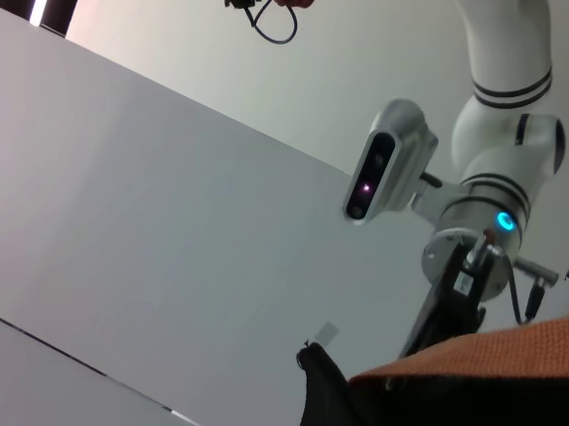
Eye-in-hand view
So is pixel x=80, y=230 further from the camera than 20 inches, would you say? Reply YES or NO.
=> YES
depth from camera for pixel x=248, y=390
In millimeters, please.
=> 804
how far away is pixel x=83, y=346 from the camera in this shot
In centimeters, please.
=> 82.6
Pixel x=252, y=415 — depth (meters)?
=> 0.803
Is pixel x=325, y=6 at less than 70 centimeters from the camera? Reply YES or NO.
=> NO
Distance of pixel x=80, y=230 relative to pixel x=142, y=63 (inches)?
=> 42.7
